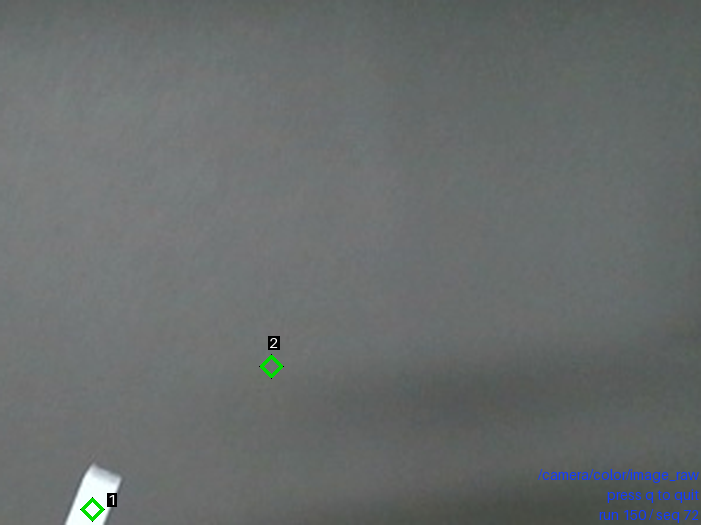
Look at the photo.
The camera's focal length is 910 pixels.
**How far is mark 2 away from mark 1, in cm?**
11.8

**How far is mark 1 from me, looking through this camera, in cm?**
44.1

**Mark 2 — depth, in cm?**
44.5

